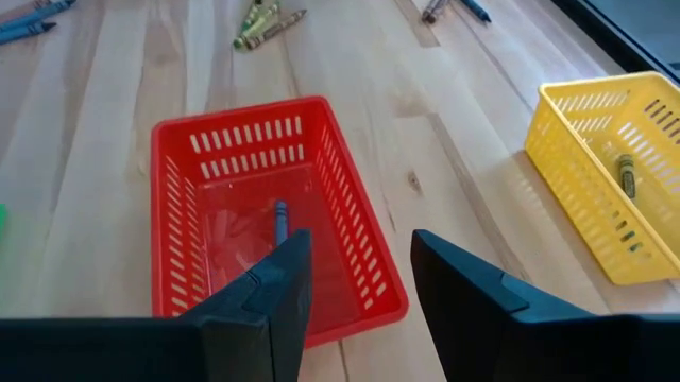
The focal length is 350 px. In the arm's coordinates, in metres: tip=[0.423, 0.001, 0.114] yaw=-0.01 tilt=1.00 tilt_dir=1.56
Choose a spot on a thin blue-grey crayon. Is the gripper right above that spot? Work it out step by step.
Thin blue-grey crayon: at (282, 208)
Spot straight below the gripper: (350, 340)
Error right in the image ≈ -0.047 m
Error up in the image ≈ 0.081 m
Image right, in the arm's axes = (cos(yaw), sin(yaw)) = (cos(-0.01), sin(-0.01)) = (1.000, -0.010)
Image up, in the arm's axes = (-sin(yaw), cos(yaw)) = (0.010, 1.000)
Move = error right × image right + error up × image up = -0.047 × (1.000, -0.010) + 0.081 × (0.010, 1.000) = (-0.046, 0.081) m
New position = tip + move = (0.423, 0.001) + (-0.046, 0.081) = (0.377, 0.082) m
Length of the move = √((-0.046)² + 0.081²) = 0.093 m
Lined up (within 0.02 m)? 0.093 ≥ 0.02, so no
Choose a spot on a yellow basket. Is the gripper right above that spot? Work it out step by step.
Yellow basket: at (606, 118)
Spot straight below the gripper: (350, 340)
Error right in the image ≈ 0.216 m
Error up in the image ≈ 0.172 m
Image right, in the arm's axes = (cos(yaw), sin(yaw)) = (cos(-0.01), sin(-0.01)) = (1.000, -0.010)
Image up, in the arm's axes = (-sin(yaw), cos(yaw)) = (0.010, 1.000)
Move = error right × image right + error up × image up = 0.216 × (1.000, -0.010) + 0.172 × (0.010, 1.000) = (0.218, 0.170) m
New position = tip + move = (0.423, 0.001) + (0.218, 0.170) = (0.641, 0.171) m
Length of the move = √(0.218² + 0.170²) = 0.276 m
Lined up (within 0.02 m)? 0.276 ≥ 0.02, so no
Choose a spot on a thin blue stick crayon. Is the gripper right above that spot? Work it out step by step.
Thin blue stick crayon: at (22, 32)
Spot straight below the gripper: (350, 340)
Error right in the image ≈ -0.323 m
Error up in the image ≈ 0.277 m
Image right, in the arm's axes = (cos(yaw), sin(yaw)) = (cos(-0.01), sin(-0.01)) = (1.000, -0.010)
Image up, in the arm's axes = (-sin(yaw), cos(yaw)) = (0.010, 1.000)
Move = error right × image right + error up × image up = -0.323 × (1.000, -0.010) + 0.277 × (0.010, 1.000) = (-0.320, 0.280) m
New position = tip + move = (0.423, 0.001) + (-0.320, 0.280) = (0.103, 0.281) m
Length of the move = √((-0.320)² + 0.280²) = 0.425 m
Lined up (within 0.02 m)? 0.425 ≥ 0.02, so no
